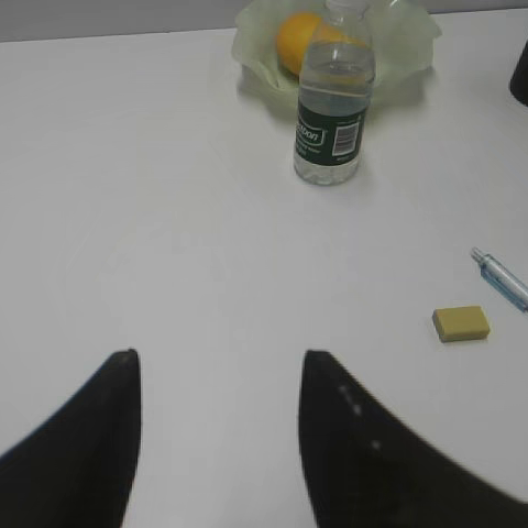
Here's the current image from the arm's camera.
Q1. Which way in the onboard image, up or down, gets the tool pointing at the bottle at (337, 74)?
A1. up

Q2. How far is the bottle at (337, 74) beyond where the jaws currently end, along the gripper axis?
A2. 33.6 cm

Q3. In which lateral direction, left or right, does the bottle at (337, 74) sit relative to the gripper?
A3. right

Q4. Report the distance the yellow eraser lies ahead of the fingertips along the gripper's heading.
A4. 23.7 cm

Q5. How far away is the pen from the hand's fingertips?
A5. 36.0 cm

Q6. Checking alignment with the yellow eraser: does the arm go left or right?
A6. right

